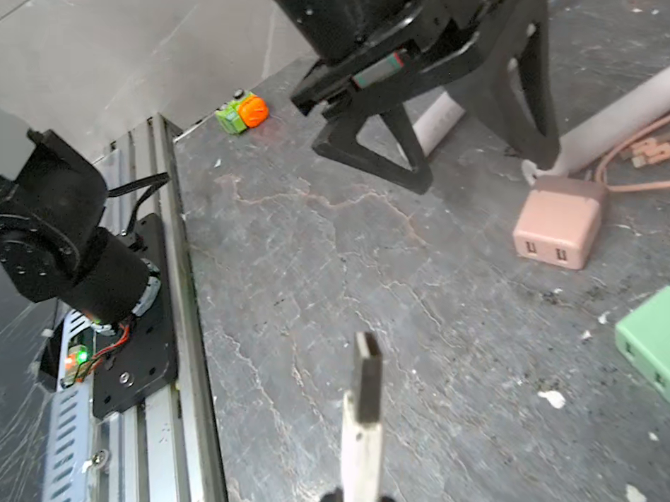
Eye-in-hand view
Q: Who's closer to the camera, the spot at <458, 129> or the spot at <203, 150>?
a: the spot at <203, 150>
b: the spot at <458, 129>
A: b
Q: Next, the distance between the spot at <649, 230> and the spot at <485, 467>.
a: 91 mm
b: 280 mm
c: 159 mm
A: c
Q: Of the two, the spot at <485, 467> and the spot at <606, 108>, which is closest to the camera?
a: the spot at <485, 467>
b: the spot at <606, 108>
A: a
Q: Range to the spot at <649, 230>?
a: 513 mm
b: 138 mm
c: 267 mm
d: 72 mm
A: c
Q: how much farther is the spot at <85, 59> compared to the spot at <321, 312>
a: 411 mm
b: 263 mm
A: b
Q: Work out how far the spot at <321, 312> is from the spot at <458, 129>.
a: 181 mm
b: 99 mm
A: a
